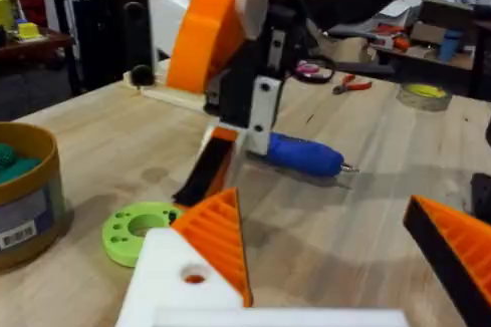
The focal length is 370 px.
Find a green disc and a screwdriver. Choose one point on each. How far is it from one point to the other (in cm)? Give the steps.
Green disc: pixel (144, 216), depth ≈ 40.2 cm
Screwdriver: pixel (299, 154), depth ≈ 50.8 cm
Offset in the image plane ≈ 20.3 cm
Depth offset = 50.8 - 40.2 = 10.6 cm
Straight-line distance = sqrt(offset in the image plane^2 + depth offset^2) = sqrt(20.3^2 + 10.6^2) = 22.9 cm
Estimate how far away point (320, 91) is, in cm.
82.0
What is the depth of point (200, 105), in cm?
68.8
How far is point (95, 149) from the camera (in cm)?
55.0
